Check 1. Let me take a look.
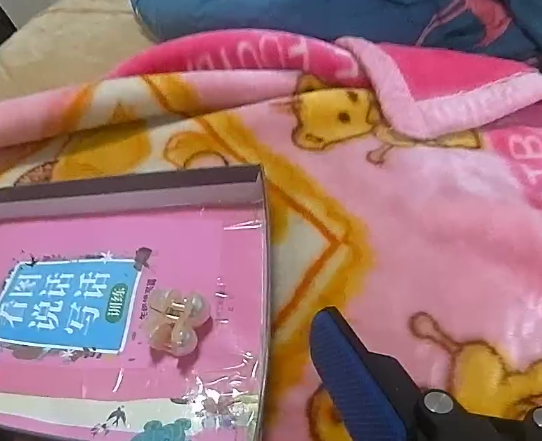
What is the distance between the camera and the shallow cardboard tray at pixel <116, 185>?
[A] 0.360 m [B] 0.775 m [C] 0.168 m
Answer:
[A]
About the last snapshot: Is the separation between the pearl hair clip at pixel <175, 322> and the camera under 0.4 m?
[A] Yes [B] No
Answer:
[A]
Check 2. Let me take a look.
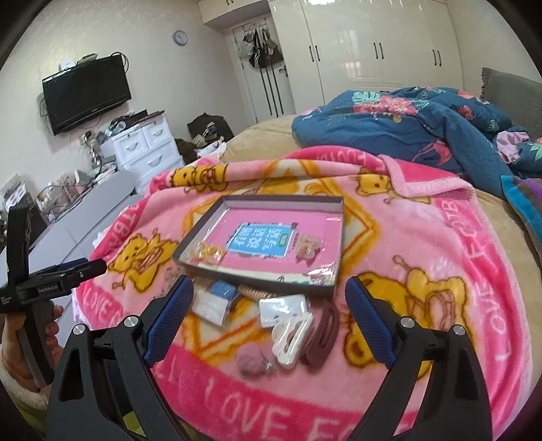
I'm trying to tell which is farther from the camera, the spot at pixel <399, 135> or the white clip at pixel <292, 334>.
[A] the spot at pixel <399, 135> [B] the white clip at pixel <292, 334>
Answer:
[A]
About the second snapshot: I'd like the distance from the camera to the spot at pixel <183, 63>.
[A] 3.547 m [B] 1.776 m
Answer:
[B]
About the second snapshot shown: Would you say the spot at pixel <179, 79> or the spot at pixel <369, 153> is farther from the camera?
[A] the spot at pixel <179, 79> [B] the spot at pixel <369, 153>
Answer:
[A]
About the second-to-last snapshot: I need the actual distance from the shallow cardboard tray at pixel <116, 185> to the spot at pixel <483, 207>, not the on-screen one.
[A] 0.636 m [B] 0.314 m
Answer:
[B]
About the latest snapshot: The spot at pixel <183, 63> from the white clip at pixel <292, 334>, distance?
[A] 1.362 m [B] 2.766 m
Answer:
[B]
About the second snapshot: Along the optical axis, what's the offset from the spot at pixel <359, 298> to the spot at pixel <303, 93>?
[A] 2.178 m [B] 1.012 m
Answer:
[A]
